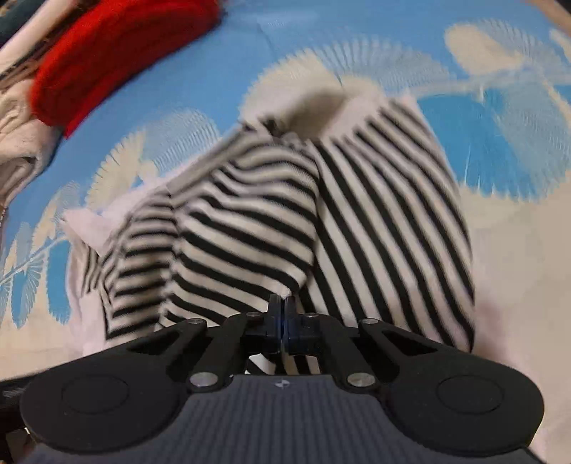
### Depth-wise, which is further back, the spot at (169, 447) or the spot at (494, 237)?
spot at (494, 237)

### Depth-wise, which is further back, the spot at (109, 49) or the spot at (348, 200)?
spot at (109, 49)

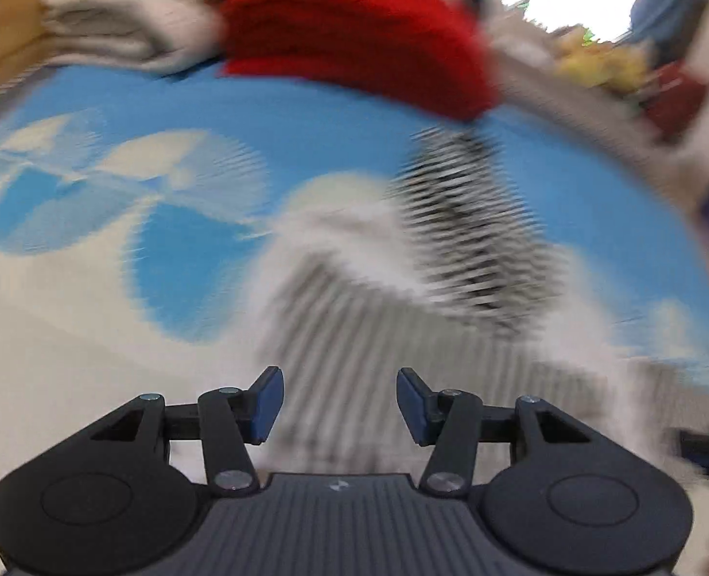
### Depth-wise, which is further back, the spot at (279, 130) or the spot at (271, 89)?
spot at (271, 89)

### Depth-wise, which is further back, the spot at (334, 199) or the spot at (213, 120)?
spot at (213, 120)

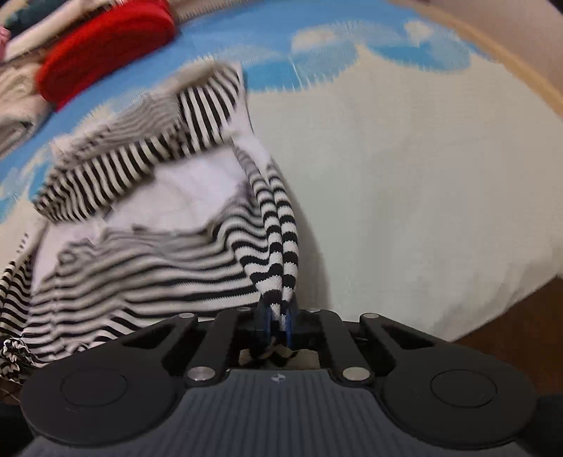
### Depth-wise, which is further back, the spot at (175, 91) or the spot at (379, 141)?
spot at (175, 91)

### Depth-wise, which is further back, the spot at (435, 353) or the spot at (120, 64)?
spot at (120, 64)

